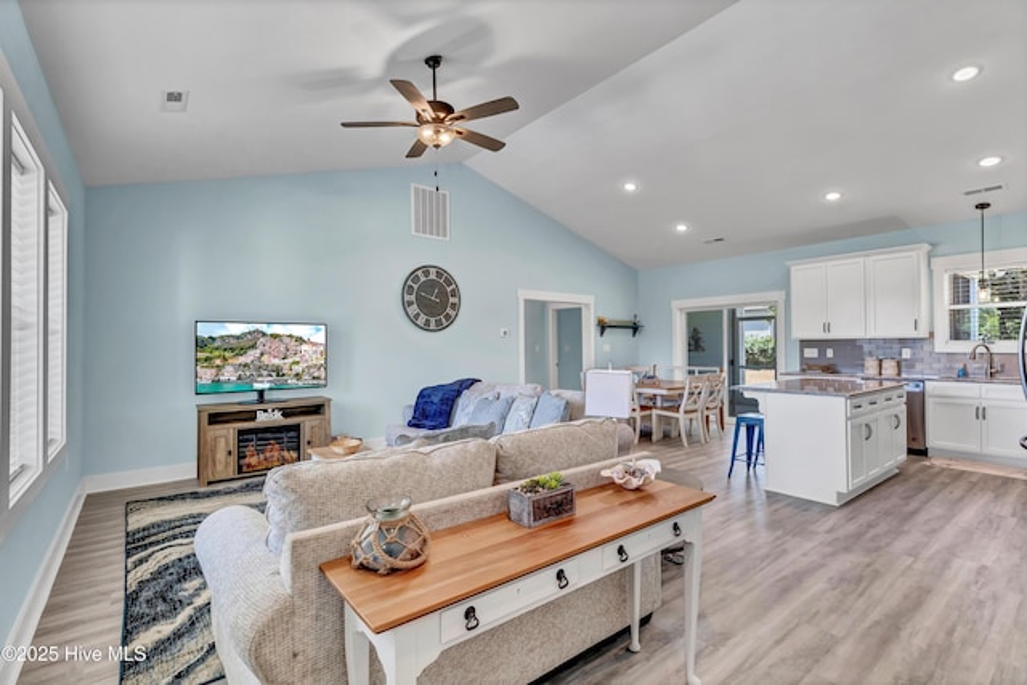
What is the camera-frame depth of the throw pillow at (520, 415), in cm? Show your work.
Edges: (537, 397), (502, 433)
True size parallel to the image plane ≈ 38.9 cm
Size in the image = √((537 − 502)² + (433 − 397)²) = 50 px
Focal length ≈ 490 px
Distance from the camera = focal length × true size ÷ size in the image = 490 × 38.9 ÷ 50 = 381.2 cm
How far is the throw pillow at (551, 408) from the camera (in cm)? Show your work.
Edges: (532, 414), (568, 414)
True size parallel to the image plane ≈ 25.9 cm
Size in the image = 568 − 532 = 36 px
Distance from the camera = focal length × true size ÷ size in the image = 490 × 25.9 ÷ 36 = 352.5 cm
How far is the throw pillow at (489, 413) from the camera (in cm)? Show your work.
Edges: (466, 423), (513, 397)
True size parallel to the image plane ≈ 44.5 cm
Size in the image = √((513 − 466)² + (423 − 397)²) = 54 px
Distance from the camera = focal length × true size ÷ size in the image = 490 × 44.5 ÷ 54 = 403.8 cm
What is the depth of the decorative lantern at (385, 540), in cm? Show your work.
Edges: (350, 543), (428, 543)
True size parallel to the image plane ≈ 20.9 cm
Size in the image = 428 − 350 = 78 px
Distance from the camera = focal length × true size ÷ size in the image = 490 × 20.9 ÷ 78 = 131.3 cm
